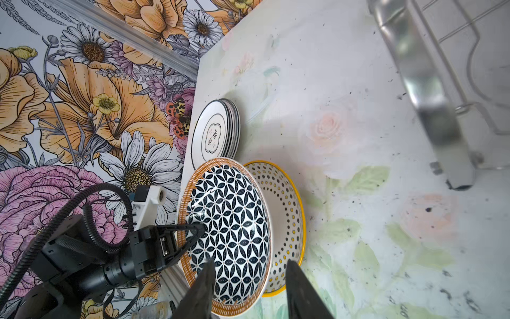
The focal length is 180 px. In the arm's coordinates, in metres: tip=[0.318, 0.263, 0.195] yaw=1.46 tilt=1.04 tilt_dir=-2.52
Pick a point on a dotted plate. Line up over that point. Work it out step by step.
Dotted plate: pixel (280, 193)
Where the gripper would land: (364, 239)
Offset right in the image ≈ -0.116 m
Offset up in the image ≈ 0.060 m
Image right, in the arm's axes = (cos(yaw), sin(yaw)) = (cos(1.46), sin(1.46)) = (0.111, 0.994)
Image up, in the arm's axes = (-sin(yaw), cos(yaw)) = (-0.994, 0.111)
Move = offset right × image right + offset up × image up = -0.116 × (0.111, 0.994) + 0.060 × (-0.994, 0.111) = (-0.073, -0.109) m
New position = tip + move = (0.318, 0.263) + (-0.073, -0.109) = (0.245, 0.154) m
Distance to move = √((-0.073)² + (-0.109)²) = 0.131 m
Lined up before the move (within 0.02 m)? 0.131 ≥ 0.02, so no
